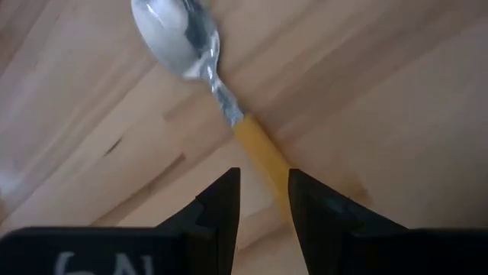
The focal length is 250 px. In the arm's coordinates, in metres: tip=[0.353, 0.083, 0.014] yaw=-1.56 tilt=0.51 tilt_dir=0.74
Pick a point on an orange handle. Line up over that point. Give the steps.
Orange handle: pixel (259, 149)
Spot straight below the gripper: (275, 179)
Error right in the picture ≈ -0.008 m
Error up in the picture ≈ 0.015 m
Picture right, in the arm's axes = (cos(yaw), sin(yaw)) = (cos(-1.56), sin(-1.56)) = (0.011, -1.000)
Picture up, in the arm's axes = (-sin(yaw), cos(yaw)) = (1.000, 0.011)
Move = error right × picture right + error up × picture up = -0.008 × (0.011, -1.000) + 0.015 × (1.000, 0.011) = (0.015, 0.008) m
Goal = tip + move = (0.353, 0.083) + (0.015, 0.008) = (0.368, 0.091) m
Distance to move = √(0.015² + 0.008²) = 0.017 m
Lined up before the move (within 0.02 m)? 0.017 < 0.02, so yes
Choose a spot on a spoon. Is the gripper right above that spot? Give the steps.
Spoon: pixel (179, 34)
Spot straight below the gripper: (275, 179)
Error right in the picture ≈ -0.050 m
Error up in the picture ≈ 0.077 m
Picture right, in the arm's axes = (cos(yaw), sin(yaw)) = (cos(-1.56), sin(-1.56)) = (0.011, -1.000)
Picture up, in the arm's axes = (-sin(yaw), cos(yaw)) = (1.000, 0.011)
Move = error right × picture right + error up × picture up = -0.050 × (0.011, -1.000) + 0.077 × (1.000, 0.011) = (0.076, 0.051) m
Goal = tip + move = (0.353, 0.083) + (0.076, 0.051) = (0.429, 0.134) m
Distance to move = √(0.076² + 0.051²) = 0.092 m
Lined up (within 0.02 m)? 0.092 ≥ 0.02, so no
